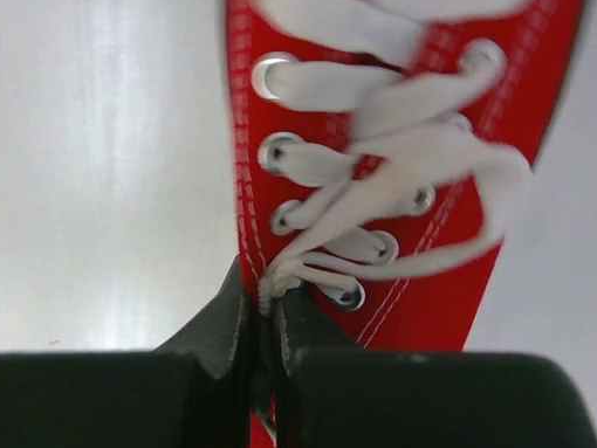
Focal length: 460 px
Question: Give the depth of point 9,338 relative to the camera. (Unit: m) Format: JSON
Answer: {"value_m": 0.187}

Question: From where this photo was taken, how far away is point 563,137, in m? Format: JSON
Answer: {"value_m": 0.151}

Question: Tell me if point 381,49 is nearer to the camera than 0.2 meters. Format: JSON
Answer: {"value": true}

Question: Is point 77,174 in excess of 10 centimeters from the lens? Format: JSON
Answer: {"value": true}

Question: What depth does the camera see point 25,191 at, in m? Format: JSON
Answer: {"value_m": 0.155}

